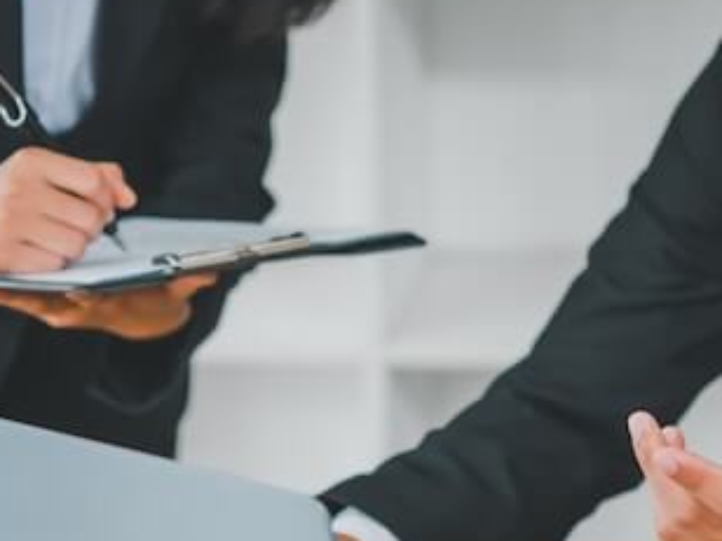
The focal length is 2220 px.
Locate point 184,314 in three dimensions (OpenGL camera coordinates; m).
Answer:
(-0.16, -0.04, -1.99)

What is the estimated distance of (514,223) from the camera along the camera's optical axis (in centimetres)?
315

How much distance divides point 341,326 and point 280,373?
1.05 feet

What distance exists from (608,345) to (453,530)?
34 centimetres

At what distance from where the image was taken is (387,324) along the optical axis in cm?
283

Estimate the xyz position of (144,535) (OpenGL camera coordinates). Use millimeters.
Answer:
(-102, -125, -1048)

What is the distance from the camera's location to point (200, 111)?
81.5 inches

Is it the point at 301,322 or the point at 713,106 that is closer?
the point at 713,106

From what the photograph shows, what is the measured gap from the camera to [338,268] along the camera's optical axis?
3141mm

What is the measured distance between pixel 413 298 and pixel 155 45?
1.05m

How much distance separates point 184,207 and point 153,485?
98 cm

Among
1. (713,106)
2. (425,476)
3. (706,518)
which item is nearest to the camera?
(706,518)

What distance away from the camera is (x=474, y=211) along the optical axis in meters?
3.16

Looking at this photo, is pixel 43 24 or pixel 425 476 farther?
pixel 43 24

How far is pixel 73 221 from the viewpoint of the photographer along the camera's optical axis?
1.75m

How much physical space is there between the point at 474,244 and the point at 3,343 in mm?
1317

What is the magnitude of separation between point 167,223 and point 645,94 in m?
1.34

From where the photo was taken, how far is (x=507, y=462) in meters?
1.55

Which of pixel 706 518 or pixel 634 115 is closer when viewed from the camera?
pixel 706 518

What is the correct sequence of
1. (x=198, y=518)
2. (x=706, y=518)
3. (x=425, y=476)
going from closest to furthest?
(x=198, y=518) → (x=706, y=518) → (x=425, y=476)

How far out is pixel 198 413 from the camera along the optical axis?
10.6 feet

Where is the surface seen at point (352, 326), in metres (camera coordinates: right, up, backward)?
(-0.01, -0.07, -2.89)

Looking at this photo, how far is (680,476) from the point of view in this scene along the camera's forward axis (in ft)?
3.99
